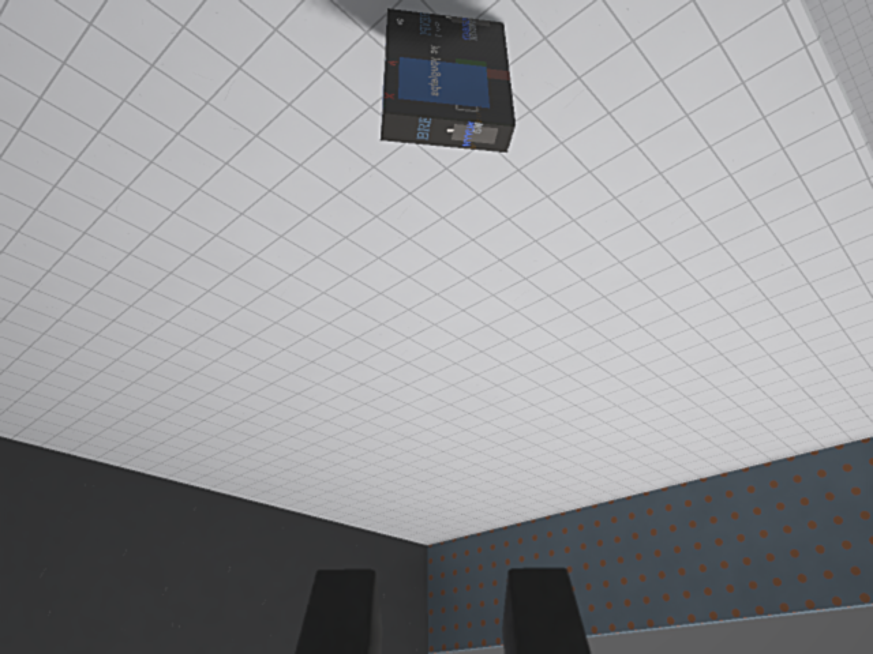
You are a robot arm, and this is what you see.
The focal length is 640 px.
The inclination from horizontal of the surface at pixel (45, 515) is 90°.
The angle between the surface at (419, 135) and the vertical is 90°.
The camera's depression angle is 32°.
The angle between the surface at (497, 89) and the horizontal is 90°.
